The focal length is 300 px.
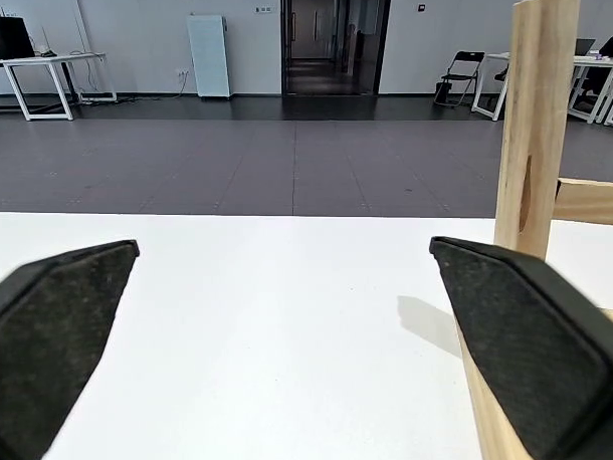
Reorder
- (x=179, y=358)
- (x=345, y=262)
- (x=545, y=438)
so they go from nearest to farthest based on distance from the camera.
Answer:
1. (x=545, y=438)
2. (x=179, y=358)
3. (x=345, y=262)

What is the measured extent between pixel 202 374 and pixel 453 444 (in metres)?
0.17

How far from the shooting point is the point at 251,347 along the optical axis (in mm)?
240

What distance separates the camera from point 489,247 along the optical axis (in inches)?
3.02

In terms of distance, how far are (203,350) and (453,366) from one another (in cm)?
19.2

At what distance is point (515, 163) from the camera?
6.22 inches

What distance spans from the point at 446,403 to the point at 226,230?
29.2 centimetres

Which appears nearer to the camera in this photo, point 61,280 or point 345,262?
point 61,280

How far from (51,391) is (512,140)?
19.9cm

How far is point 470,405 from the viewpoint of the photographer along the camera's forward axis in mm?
201

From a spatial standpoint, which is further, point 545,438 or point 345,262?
point 345,262

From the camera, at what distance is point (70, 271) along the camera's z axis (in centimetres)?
7.0

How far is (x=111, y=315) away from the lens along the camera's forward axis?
0.08 meters

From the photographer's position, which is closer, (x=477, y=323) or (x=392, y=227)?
(x=477, y=323)

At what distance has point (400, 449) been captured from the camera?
0.587 ft

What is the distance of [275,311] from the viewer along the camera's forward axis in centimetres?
27.1

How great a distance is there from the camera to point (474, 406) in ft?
0.61

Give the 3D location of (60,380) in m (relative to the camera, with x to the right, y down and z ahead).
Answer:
(-0.054, 0.033, 0.065)

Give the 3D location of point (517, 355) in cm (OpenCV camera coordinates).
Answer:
(4.4, 2.6, 6.3)

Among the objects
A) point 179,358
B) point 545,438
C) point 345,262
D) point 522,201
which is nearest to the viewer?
point 545,438

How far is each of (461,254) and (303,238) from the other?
293 mm

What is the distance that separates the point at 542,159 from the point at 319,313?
19.2cm

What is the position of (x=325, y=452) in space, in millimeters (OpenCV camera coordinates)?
(11, 133, 177)
